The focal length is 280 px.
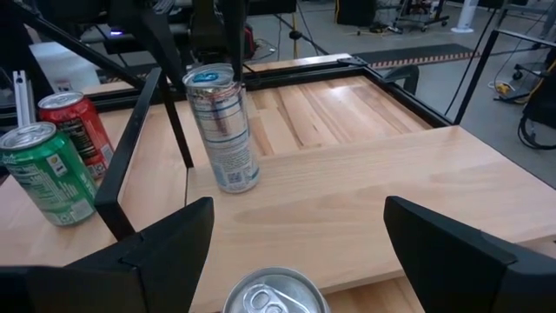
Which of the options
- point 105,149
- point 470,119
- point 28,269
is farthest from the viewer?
point 470,119

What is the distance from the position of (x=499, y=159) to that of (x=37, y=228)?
23.39 inches

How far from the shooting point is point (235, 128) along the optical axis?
0.907 feet

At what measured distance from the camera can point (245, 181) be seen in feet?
1.056

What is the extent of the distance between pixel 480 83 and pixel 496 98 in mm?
316

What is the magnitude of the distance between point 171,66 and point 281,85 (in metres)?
0.460

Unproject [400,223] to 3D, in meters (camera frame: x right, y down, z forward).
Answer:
(0.042, 0.022, 0.095)

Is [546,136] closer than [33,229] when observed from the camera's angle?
No

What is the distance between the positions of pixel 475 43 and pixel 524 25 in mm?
535

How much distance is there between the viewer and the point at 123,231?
0.497 feet

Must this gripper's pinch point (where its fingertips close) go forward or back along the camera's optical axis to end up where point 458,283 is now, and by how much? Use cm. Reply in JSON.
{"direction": "back", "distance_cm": 4.0}

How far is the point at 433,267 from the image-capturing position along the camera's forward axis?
0.079 m

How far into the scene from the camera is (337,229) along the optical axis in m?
0.286

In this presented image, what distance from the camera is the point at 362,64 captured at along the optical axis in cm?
72.8

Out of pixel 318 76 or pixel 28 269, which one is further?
pixel 318 76

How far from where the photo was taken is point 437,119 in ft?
1.628

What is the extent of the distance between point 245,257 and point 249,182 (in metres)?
0.092

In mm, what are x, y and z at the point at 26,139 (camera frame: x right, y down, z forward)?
(-269, -21, 302)

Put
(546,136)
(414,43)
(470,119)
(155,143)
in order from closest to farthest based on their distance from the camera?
1. (155,143)
2. (546,136)
3. (470,119)
4. (414,43)

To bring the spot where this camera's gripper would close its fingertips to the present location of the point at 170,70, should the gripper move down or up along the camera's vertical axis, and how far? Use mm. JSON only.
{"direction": "up", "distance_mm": 97}

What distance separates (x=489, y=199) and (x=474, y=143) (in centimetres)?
11.5

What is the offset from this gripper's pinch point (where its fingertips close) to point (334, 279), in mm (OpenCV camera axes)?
(41, 87, 136)

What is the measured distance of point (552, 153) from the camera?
1736mm

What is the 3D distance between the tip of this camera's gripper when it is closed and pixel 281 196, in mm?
218

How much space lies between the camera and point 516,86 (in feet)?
8.026

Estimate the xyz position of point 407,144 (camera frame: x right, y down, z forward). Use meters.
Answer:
(0.185, -0.020, 0.394)

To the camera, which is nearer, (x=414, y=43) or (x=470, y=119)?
(x=470, y=119)
